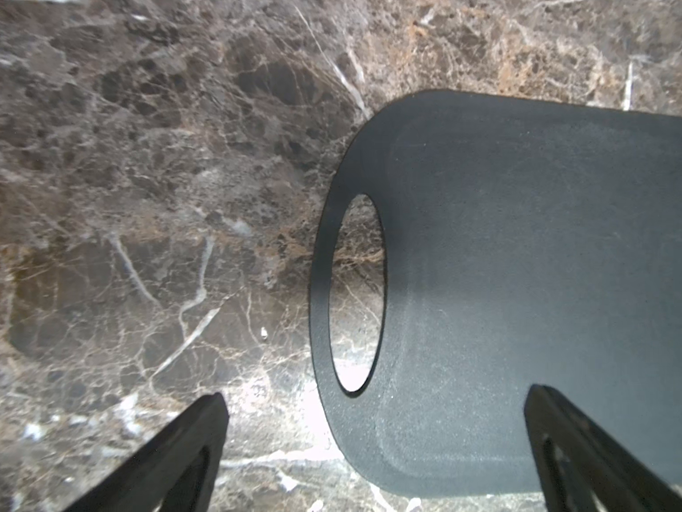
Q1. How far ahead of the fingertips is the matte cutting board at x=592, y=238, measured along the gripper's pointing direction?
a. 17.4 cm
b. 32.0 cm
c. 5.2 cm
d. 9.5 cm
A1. d

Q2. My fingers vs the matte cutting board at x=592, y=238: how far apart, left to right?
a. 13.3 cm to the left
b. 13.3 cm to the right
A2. b

